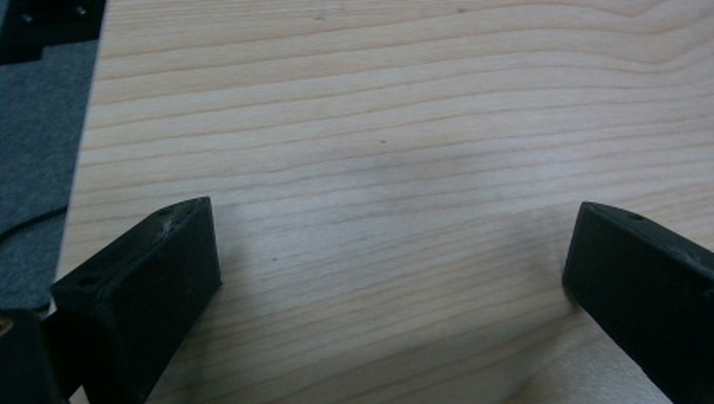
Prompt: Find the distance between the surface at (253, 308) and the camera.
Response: 9.5 centimetres

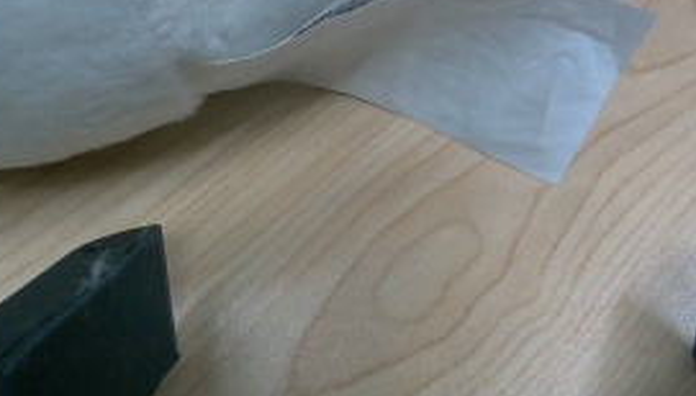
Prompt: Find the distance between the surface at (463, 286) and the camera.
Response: 10.1 centimetres

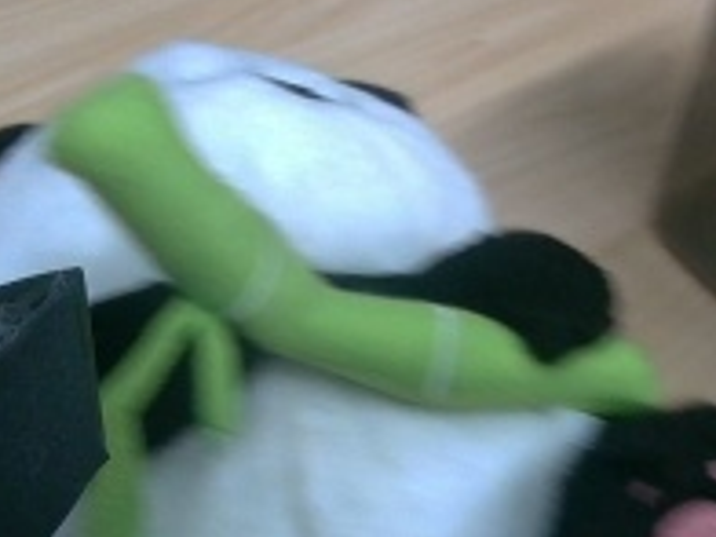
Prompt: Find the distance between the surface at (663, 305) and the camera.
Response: 28.8 centimetres

